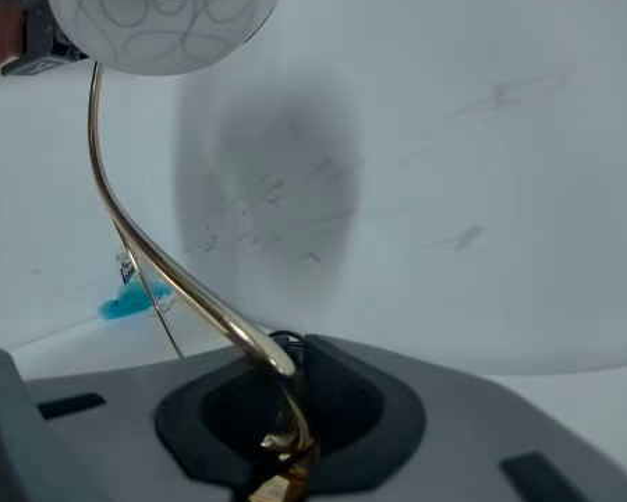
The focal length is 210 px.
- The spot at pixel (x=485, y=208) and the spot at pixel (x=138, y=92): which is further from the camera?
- the spot at pixel (x=138, y=92)
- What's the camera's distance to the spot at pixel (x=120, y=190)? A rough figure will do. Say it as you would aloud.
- four hundred sixty millimetres
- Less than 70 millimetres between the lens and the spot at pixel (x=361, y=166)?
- no
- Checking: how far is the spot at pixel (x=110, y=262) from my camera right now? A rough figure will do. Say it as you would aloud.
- four hundred forty millimetres
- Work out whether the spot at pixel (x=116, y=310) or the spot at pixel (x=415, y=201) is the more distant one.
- the spot at pixel (x=116, y=310)
